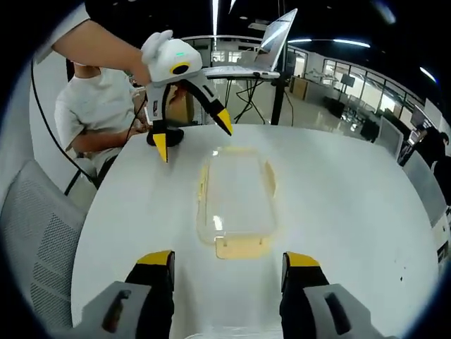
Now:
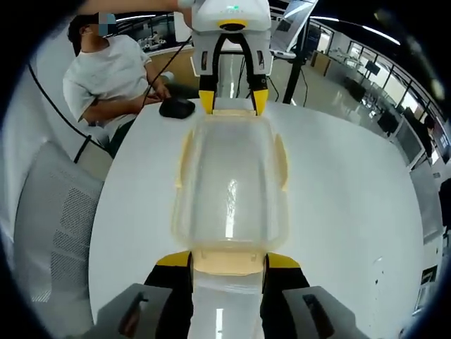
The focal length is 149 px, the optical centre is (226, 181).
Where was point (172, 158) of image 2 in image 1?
[160, 185]
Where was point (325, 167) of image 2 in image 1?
[323, 178]
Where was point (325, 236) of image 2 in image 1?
[340, 247]
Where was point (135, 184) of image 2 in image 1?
[120, 214]
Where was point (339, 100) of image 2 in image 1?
[320, 121]
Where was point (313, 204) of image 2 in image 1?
[321, 216]
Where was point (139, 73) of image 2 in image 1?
[127, 106]
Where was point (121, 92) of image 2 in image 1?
[109, 124]
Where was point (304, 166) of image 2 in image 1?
[303, 180]
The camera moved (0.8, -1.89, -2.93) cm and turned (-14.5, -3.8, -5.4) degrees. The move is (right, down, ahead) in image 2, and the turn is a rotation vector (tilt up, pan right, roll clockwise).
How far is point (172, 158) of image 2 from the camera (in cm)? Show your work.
Same point in image 1: (160, 185)
Lens distortion: too large to triangulate
Estimated depth ≈ 26.3 cm
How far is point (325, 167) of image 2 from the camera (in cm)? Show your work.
Same point in image 1: (323, 178)
Lens distortion: too large to triangulate
Estimated depth ≈ 26.0 cm
